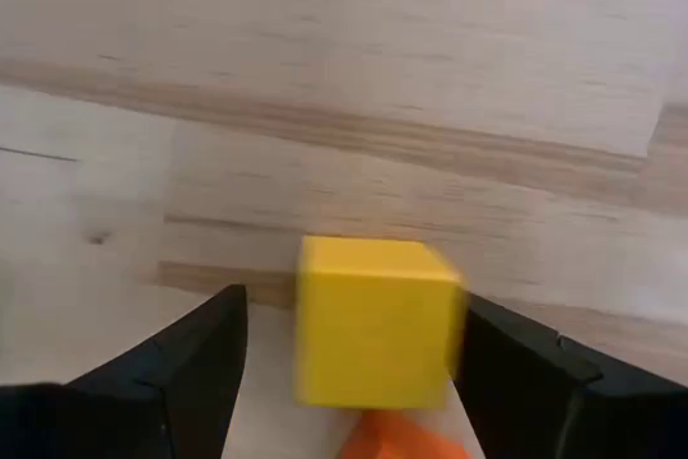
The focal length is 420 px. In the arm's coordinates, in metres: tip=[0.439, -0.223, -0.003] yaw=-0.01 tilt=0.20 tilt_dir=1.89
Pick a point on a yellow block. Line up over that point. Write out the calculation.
Yellow block: pixel (381, 304)
Going straight down, the gripper lands at: (348, 301)
Offset right in the picture ≈ 0.006 m
Offset up in the picture ≈ 0.008 m
Picture right, in the arm's axes = (cos(yaw), sin(yaw)) = (cos(-0.01), sin(-0.01)) = (1.000, -0.010)
Picture up, in the arm's axes = (-sin(yaw), cos(yaw)) = (0.010, 1.000)
Move = offset right × picture right + offset up × picture up = 0.006 × (1.000, -0.010) + 0.008 × (0.010, 1.000) = (0.006, 0.008) m
Target = tip + move = (0.439, -0.223) + (0.006, 0.008) = (0.445, -0.215) m
Length of the move = √(0.006² + 0.008²) = 0.010 m
Lined up before the move (within 0.02 m)? 0.010 < 0.02, so yes
